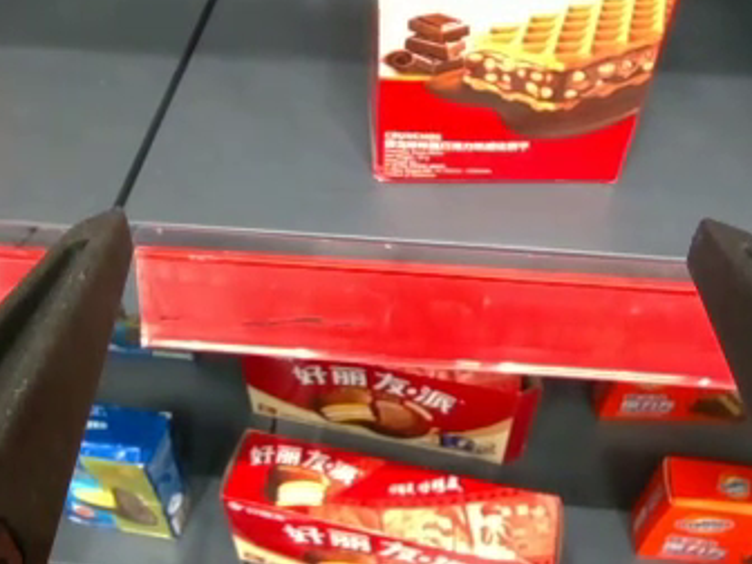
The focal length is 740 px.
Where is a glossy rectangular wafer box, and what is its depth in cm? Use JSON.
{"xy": [453, 412], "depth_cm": 61.9}
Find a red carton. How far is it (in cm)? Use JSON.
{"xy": [435, 538], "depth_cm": 50.7}
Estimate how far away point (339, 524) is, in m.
0.519
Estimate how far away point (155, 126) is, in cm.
33.6
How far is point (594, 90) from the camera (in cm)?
27.1
